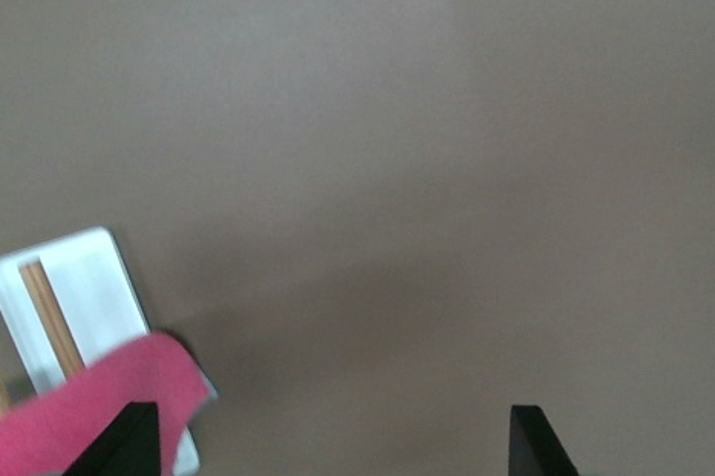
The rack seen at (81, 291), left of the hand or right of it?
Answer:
left
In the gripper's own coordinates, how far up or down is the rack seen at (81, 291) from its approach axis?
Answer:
down 5.6 cm
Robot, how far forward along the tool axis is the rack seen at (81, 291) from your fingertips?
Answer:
33.8 cm
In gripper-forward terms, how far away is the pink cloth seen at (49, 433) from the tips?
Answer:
18.0 cm
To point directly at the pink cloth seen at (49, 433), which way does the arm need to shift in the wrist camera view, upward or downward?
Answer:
down
